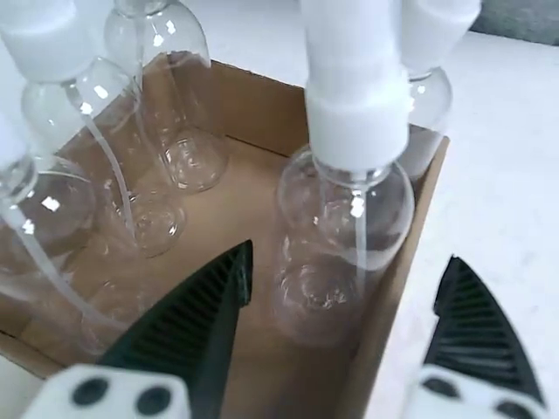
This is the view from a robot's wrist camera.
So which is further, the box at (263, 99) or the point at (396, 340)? The box at (263, 99).
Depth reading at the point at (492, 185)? About 24.0 centimetres.
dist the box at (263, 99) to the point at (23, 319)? About 17.3 centimetres.
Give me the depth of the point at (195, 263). About 21.9 centimetres.
